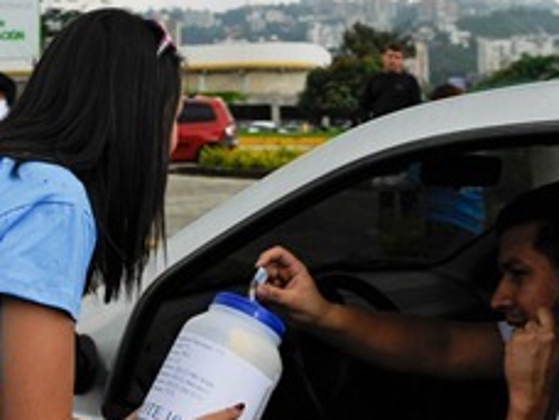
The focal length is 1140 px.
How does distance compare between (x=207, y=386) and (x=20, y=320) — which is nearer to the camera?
(x=20, y=320)

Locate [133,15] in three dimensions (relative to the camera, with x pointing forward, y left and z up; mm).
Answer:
(1672, 217, 288)

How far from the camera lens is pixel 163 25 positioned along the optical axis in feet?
5.53

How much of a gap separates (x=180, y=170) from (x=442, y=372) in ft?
66.4

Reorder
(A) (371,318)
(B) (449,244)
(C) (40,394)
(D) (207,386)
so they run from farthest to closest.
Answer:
(B) (449,244), (A) (371,318), (D) (207,386), (C) (40,394)

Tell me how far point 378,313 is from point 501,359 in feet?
0.81

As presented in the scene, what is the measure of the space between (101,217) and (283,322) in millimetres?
391

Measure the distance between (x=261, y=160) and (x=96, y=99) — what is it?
62.2 ft

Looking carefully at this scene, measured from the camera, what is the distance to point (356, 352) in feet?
6.85

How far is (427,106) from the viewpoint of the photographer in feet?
6.04

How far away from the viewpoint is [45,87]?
1.63 meters

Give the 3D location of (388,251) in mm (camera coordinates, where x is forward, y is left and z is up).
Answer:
(3335, -312, -118)

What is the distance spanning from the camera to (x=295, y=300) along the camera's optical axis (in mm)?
1954

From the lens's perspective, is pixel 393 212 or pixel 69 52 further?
pixel 393 212

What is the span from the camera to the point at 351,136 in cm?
189

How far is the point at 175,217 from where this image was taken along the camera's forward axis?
13.7 meters

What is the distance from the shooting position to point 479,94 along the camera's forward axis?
1814mm

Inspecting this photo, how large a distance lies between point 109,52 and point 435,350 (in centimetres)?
92

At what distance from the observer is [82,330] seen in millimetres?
2172

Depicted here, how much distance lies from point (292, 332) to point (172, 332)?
223mm

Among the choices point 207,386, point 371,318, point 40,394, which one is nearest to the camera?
point 40,394

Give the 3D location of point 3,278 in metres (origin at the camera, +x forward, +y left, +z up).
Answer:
(1.40, 0.34, -0.08)
